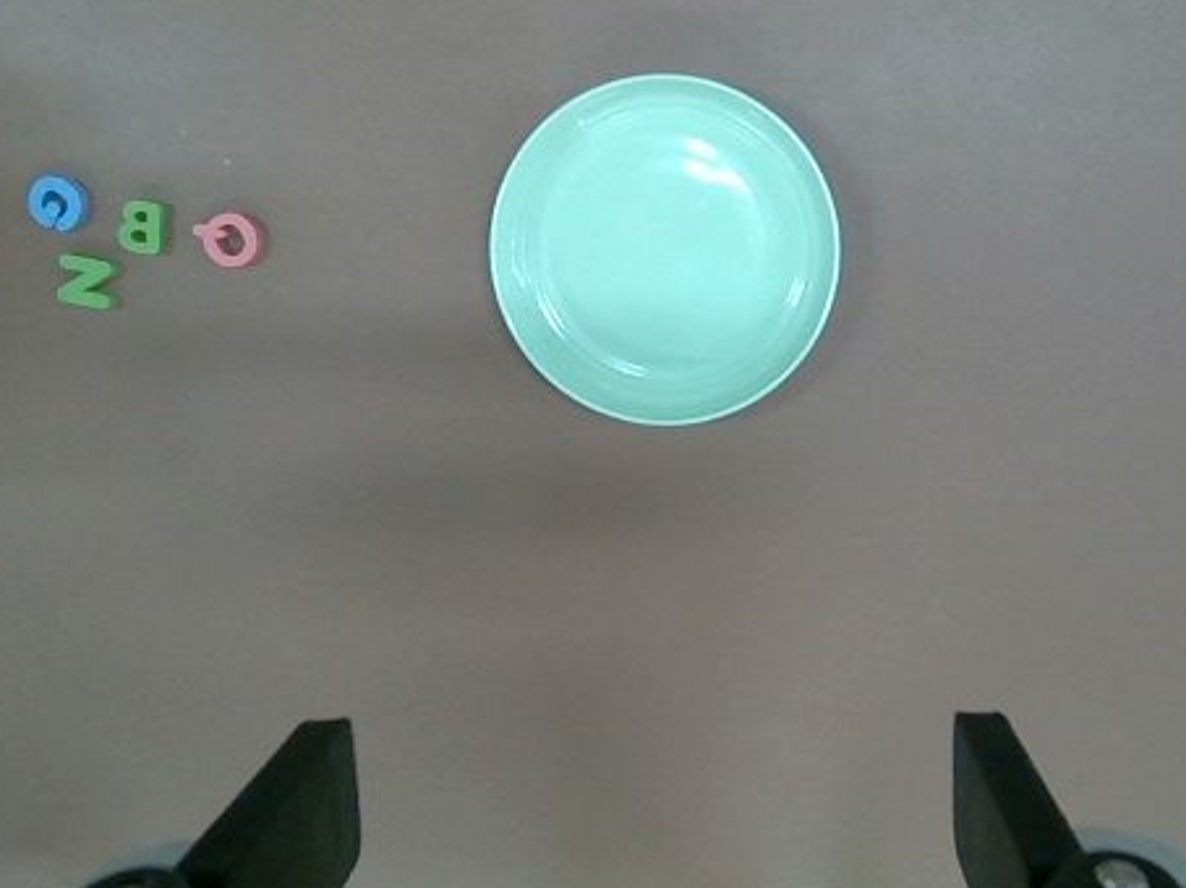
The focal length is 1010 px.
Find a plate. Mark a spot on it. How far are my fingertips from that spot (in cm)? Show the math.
Where the fingertips would meet: at (655, 732), depth ≈ 16.4 cm
Plate: at (667, 218), depth ≈ 58.9 cm
Forward = object depth − fingertip depth = 58.9 − 16.4 = 42.5 cm
Right of the fingertips ≈ -2.1 cm
Down from the fingertips ≈ -14.5 cm
Distance = √(forward² + right² + down²) = √(42.5² + (-2.1)² + (-14.5)²) = 45.0 cm
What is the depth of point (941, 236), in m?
0.589
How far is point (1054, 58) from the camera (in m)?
0.569
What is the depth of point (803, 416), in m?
0.612
